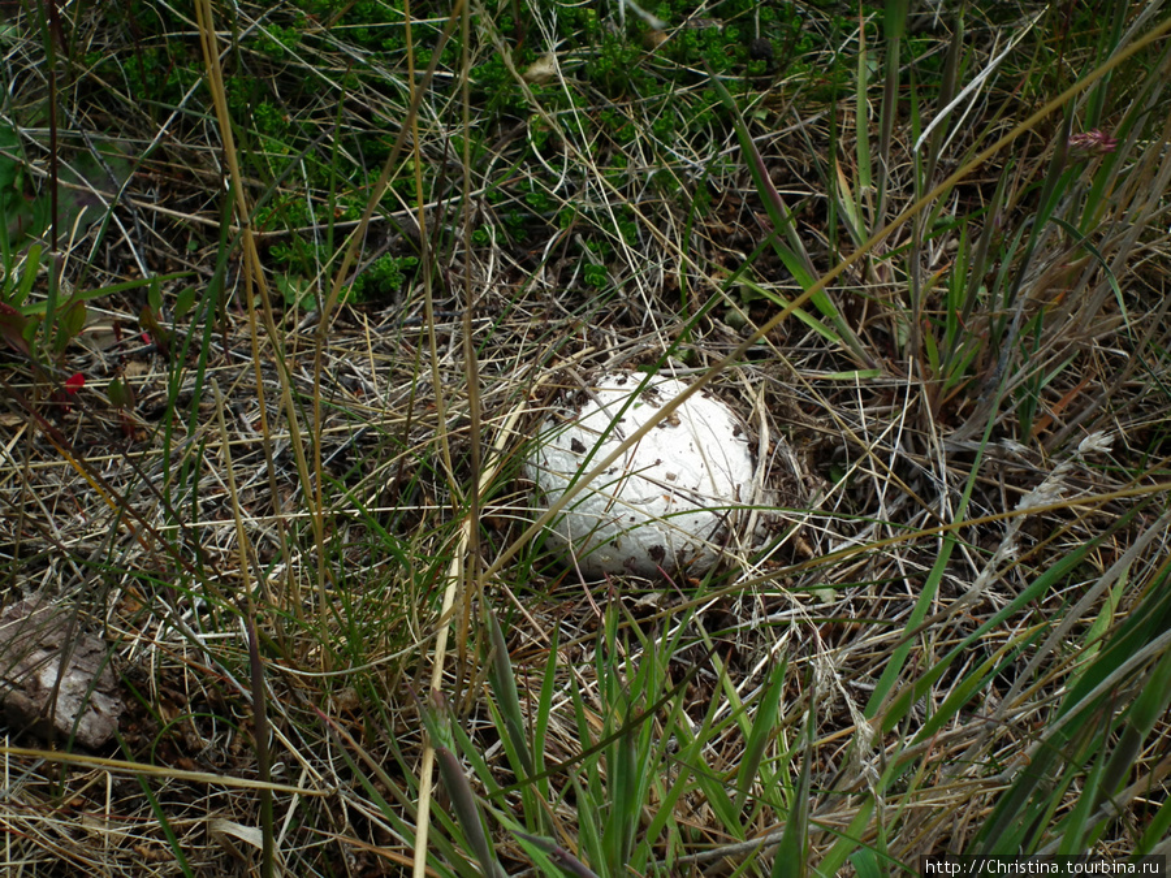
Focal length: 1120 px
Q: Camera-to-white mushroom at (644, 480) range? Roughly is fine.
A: 38 cm
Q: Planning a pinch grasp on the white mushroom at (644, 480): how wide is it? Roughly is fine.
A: 8 cm
